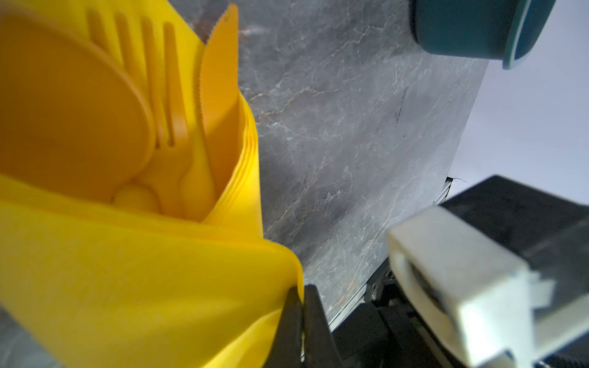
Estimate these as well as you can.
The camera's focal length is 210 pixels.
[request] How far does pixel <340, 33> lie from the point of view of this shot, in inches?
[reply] approx. 4.6 inches
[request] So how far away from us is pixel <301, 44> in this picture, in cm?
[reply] approx. 10.2 centimeters
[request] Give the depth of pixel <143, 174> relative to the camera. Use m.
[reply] approx. 0.071 meters
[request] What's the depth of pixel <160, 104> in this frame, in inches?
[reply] approx. 2.6 inches
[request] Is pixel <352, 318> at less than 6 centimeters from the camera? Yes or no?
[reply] no
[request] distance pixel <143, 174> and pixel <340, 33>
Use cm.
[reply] approx. 11.7 centimeters
